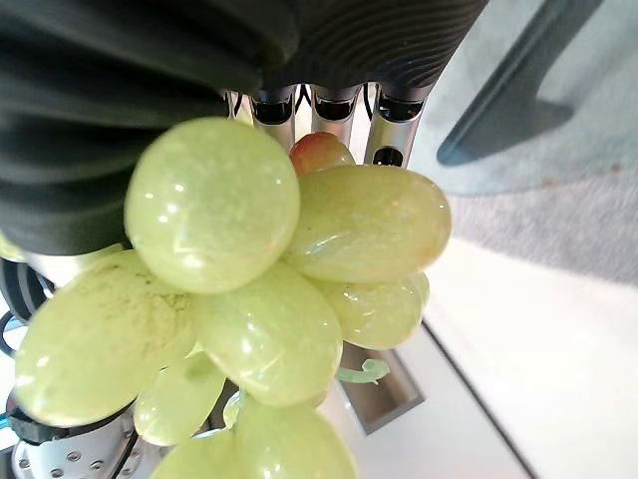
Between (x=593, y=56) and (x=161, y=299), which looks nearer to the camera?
(x=161, y=299)

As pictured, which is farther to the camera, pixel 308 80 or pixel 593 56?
pixel 593 56

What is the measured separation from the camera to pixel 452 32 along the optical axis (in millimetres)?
72

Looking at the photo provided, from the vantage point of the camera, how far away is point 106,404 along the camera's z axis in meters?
0.060

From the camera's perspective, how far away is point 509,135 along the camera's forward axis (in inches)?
20.70

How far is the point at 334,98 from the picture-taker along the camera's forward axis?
0.129 metres

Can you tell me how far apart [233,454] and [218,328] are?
0.099ft

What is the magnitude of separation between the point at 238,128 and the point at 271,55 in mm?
18

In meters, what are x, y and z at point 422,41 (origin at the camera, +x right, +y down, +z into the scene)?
(0.027, -0.048, 0.071)

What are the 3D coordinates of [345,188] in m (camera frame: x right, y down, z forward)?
(0.009, -0.014, 0.069)

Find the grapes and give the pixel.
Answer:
[260,270]

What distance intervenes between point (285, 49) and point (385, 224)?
0.039 metres

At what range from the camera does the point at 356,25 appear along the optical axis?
63mm

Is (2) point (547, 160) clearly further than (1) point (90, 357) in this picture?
Yes

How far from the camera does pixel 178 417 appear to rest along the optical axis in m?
0.096

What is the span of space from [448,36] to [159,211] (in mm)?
74

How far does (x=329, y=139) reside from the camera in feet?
0.393

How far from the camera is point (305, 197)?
0.228ft
